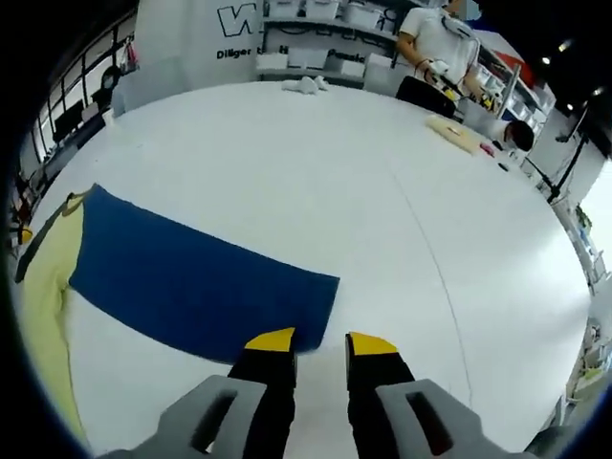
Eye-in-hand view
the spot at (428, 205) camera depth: 24.1 centimeters
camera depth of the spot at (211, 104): 41.8 centimeters
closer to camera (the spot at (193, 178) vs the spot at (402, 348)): the spot at (402, 348)
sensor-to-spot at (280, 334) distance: 9.7 centimeters
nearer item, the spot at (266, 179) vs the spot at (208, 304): the spot at (208, 304)
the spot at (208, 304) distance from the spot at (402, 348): 14.8 centimeters
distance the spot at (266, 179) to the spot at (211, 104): 43.4 centimeters
